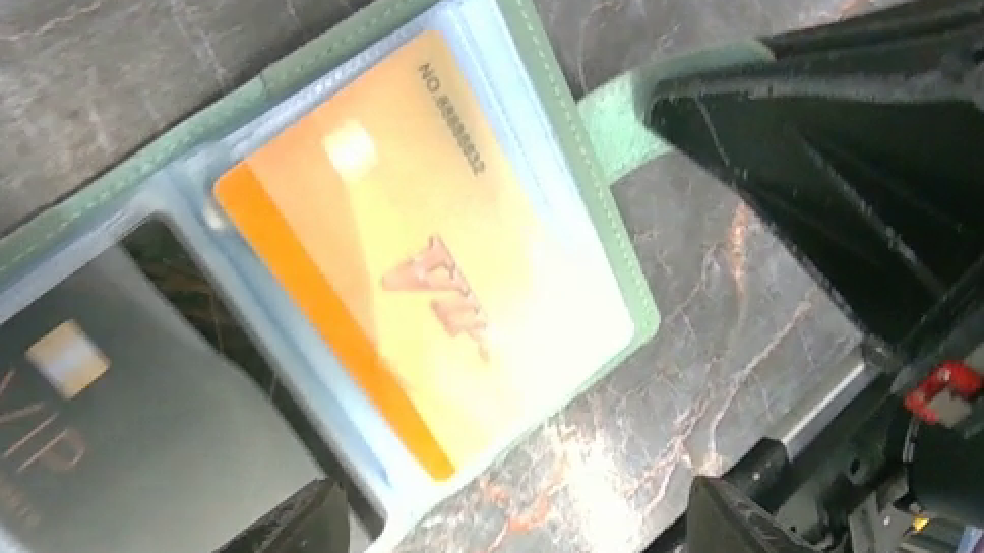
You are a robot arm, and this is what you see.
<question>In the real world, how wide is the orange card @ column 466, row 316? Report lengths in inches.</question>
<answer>About 2.1 inches, judging by the image.</answer>
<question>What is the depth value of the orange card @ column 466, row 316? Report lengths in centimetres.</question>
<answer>About 19.6 centimetres.</answer>
